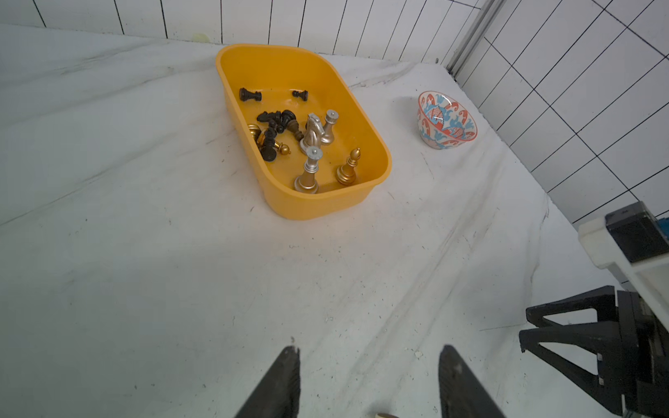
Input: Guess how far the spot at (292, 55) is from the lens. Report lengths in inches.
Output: about 16.1 in
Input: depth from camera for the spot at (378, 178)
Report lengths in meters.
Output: about 0.320 m
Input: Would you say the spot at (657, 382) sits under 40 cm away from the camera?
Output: yes
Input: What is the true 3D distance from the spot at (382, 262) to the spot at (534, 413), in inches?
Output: about 9.1 in
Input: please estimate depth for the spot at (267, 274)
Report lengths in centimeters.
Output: about 29.3 cm
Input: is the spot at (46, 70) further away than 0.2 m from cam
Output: yes
